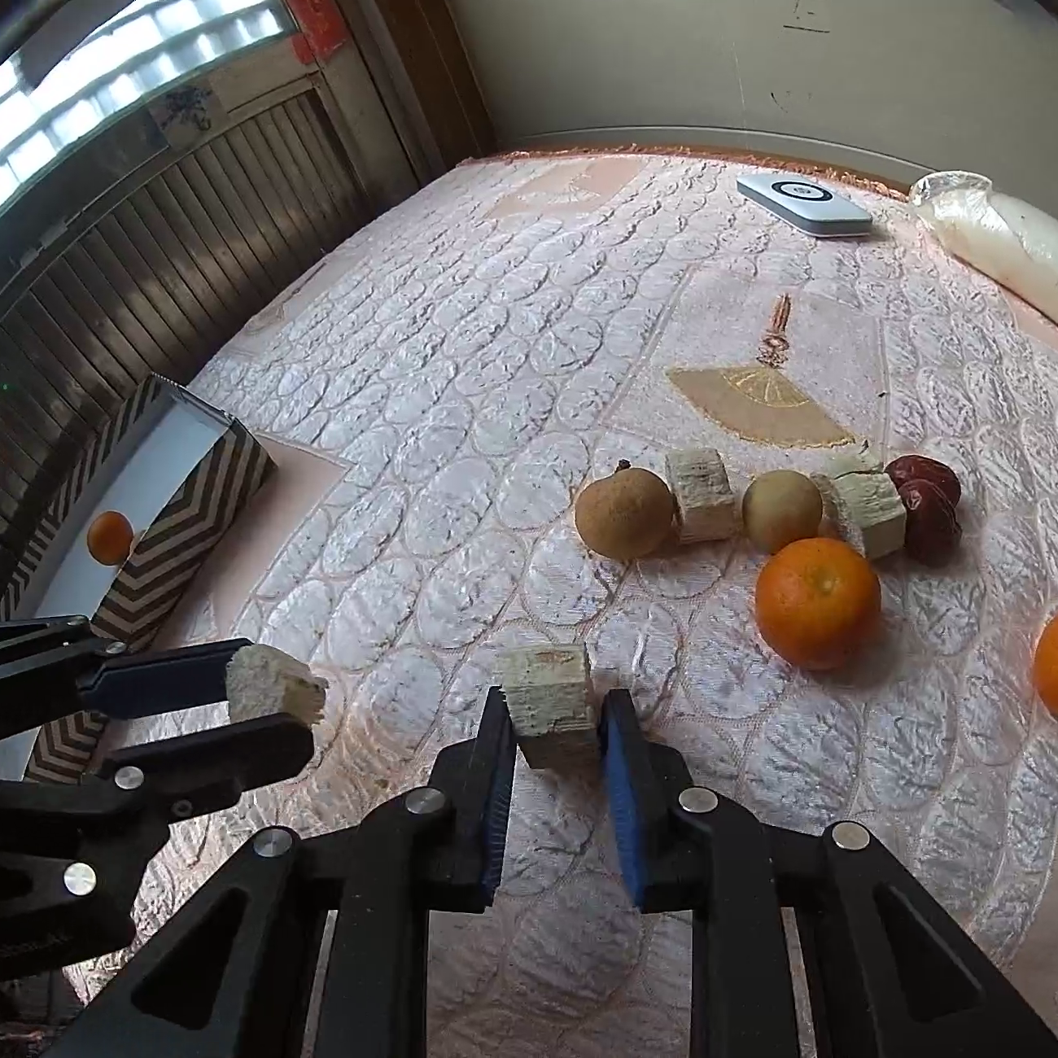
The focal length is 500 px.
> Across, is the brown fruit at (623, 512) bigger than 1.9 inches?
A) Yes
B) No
B
